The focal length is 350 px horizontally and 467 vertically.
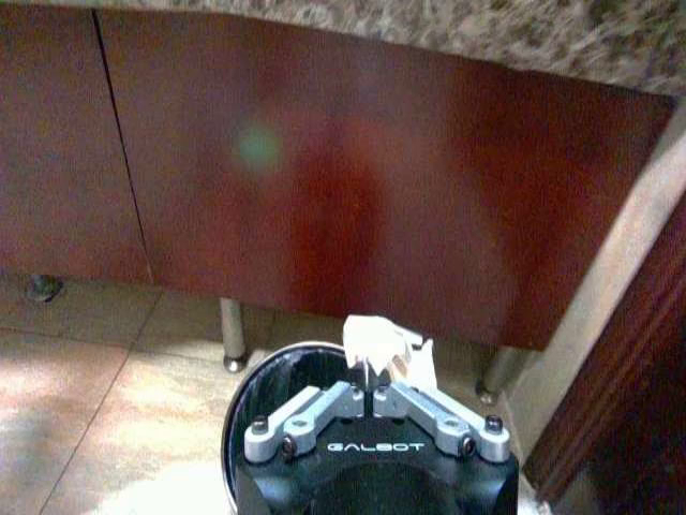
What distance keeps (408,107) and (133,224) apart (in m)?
0.44

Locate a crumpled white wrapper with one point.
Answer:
(377, 341)

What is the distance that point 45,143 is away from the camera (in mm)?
489

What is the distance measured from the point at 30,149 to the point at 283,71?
37.6 centimetres

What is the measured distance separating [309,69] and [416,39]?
0.446ft

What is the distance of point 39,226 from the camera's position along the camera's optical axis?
551mm

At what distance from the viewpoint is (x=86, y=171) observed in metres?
0.51

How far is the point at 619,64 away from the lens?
37.5cm

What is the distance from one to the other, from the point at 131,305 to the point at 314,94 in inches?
24.06

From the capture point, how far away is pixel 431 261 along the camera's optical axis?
562mm

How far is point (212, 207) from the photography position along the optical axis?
53.0 centimetres

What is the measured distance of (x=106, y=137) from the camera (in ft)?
1.58

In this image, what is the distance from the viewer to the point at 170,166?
0.50 metres

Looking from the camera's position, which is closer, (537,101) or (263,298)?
(537,101)

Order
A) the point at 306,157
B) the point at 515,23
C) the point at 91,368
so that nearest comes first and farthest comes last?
the point at 515,23
the point at 306,157
the point at 91,368

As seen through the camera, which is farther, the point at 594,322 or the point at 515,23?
the point at 594,322

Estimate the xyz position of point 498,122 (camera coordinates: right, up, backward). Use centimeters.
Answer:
(19.6, 13.8, -45.7)

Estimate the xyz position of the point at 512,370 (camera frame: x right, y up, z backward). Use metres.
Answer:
(0.349, -0.169, -0.743)
